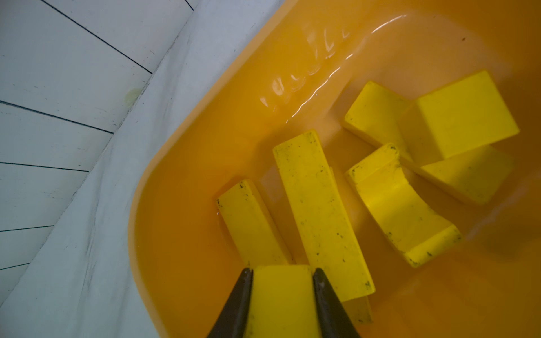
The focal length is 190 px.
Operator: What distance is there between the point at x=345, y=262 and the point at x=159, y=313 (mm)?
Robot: 94 mm.
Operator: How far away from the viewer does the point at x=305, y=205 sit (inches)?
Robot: 4.3 in.
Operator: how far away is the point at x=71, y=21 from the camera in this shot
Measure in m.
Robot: 0.146 m.
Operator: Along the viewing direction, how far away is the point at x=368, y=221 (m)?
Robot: 0.128 m.
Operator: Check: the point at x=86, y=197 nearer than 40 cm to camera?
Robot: Yes.
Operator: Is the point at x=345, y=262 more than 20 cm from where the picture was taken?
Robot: No.
